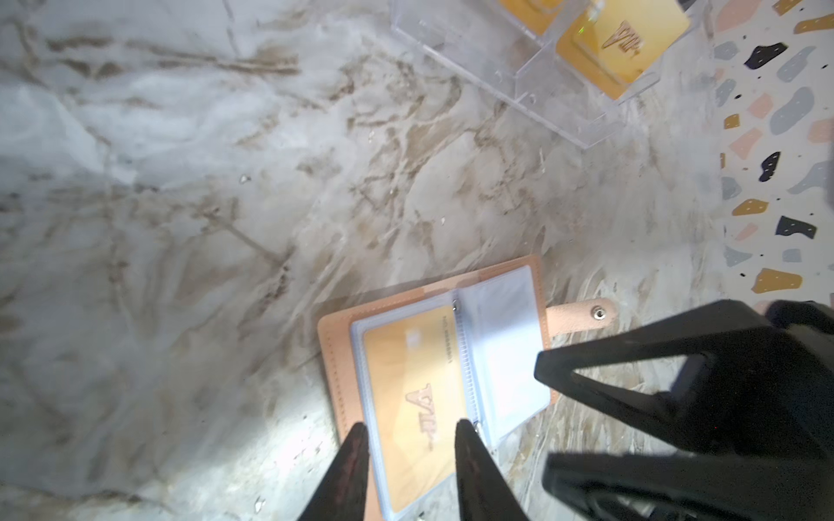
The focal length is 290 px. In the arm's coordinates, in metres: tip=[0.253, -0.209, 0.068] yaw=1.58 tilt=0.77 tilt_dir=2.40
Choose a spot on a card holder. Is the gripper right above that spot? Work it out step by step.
Card holder: pixel (336, 347)
Going straight down, the gripper lands at: (353, 393)
Gap right in the image ~ -0.009 m
Gap up in the image ~ 0.021 m
Image right, in the arm's axes = (cos(yaw), sin(yaw)) = (cos(1.58), sin(1.58)) = (-0.009, 1.000)
Image up, in the arm's axes = (-sin(yaw), cos(yaw)) = (-1.000, -0.009)
Move = gap right * image right + gap up * image up = -0.009 * (-0.009, 1.000) + 0.021 * (-1.000, -0.009) = (-0.021, -0.009) m
Target = tip + move = (0.253, -0.209) + (-0.021, -0.009) = (0.232, -0.218) m
Distance to move = sqrt((-0.021)**2 + (-0.009)**2) = 0.023 m
Lined up (within 0.02 m)? 0.023 >= 0.02, so no
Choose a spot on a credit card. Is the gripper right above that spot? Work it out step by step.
Credit card: pixel (406, 388)
Going straight down, the gripper lands at: (353, 393)
Gap right in the image ~ 0.027 m
Gap up in the image ~ -0.002 m
Image right, in the arm's axes = (cos(yaw), sin(yaw)) = (cos(1.58), sin(1.58)) = (-0.009, 1.000)
Image up, in the arm's axes = (-sin(yaw), cos(yaw)) = (-1.000, -0.009)
Move = gap right * image right + gap up * image up = 0.027 * (-0.009, 1.000) + (-0.002) * (-1.000, -0.009) = (0.002, 0.027) m
Target = tip + move = (0.253, -0.209) + (0.002, 0.027) = (0.255, -0.182) m
Distance to move = sqrt(0.002**2 + 0.027**2) = 0.027 m
Lined up (within 0.02 m)? 0.027 >= 0.02, so no
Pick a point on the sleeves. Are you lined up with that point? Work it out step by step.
Sleeves: pixel (501, 351)
Going straight down, the gripper lands at: (353, 393)
Gap right in the image ~ 0.096 m
Gap up in the image ~ 0.008 m
Image right, in the arm's axes = (cos(yaw), sin(yaw)) = (cos(1.58), sin(1.58)) = (-0.009, 1.000)
Image up, in the arm's axes = (-sin(yaw), cos(yaw)) = (-1.000, -0.009)
Move = gap right * image right + gap up * image up = 0.096 * (-0.009, 1.000) + 0.008 * (-1.000, -0.009) = (-0.009, 0.096) m
Target = tip + move = (0.253, -0.209) + (-0.009, 0.096) = (0.244, -0.113) m
Distance to move = sqrt((-0.009)**2 + 0.096**2) = 0.096 m
Lined up (within 0.02 m)? 0.096 >= 0.02, so no
